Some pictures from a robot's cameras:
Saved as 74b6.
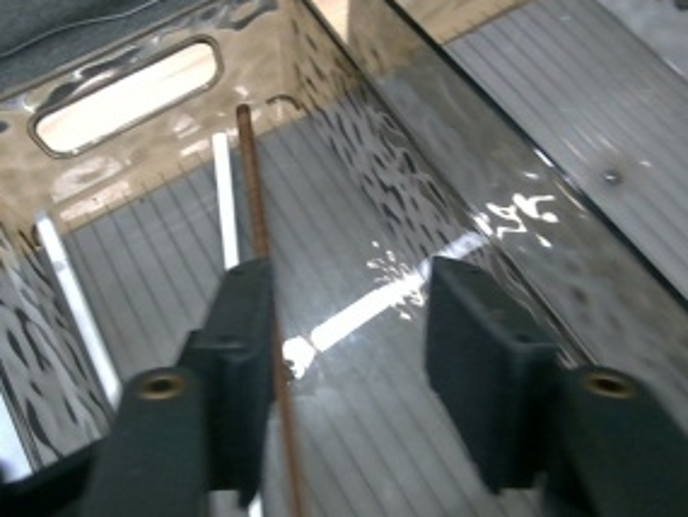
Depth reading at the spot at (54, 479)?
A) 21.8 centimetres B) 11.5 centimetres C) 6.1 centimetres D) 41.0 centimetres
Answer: C) 6.1 centimetres
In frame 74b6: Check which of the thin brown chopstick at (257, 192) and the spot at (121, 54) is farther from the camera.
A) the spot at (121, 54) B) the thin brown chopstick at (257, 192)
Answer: B) the thin brown chopstick at (257, 192)
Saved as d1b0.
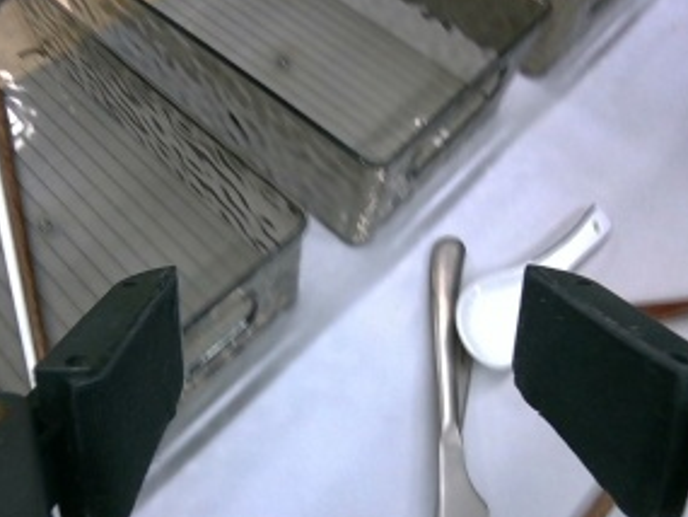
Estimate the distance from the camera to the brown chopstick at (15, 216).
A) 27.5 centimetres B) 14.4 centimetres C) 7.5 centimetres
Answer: A) 27.5 centimetres
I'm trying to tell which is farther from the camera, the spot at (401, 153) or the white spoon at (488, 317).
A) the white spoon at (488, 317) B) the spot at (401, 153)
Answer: A) the white spoon at (488, 317)
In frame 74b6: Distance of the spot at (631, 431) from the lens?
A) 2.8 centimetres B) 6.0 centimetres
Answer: B) 6.0 centimetres
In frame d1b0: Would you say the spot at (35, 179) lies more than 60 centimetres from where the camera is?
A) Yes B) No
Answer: B) No
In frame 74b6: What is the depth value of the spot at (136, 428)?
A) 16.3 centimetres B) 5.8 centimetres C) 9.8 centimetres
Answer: B) 5.8 centimetres
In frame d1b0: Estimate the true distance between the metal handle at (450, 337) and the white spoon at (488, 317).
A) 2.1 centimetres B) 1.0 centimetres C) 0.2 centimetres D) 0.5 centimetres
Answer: A) 2.1 centimetres
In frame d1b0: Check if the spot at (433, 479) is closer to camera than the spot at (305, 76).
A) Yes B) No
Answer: A) Yes
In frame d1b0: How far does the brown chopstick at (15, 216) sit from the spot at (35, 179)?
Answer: 2.9 centimetres
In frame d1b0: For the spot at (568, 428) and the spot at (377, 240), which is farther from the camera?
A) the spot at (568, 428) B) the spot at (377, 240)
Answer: B) the spot at (377, 240)
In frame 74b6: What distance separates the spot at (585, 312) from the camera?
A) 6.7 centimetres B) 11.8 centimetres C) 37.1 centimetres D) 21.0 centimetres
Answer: D) 21.0 centimetres
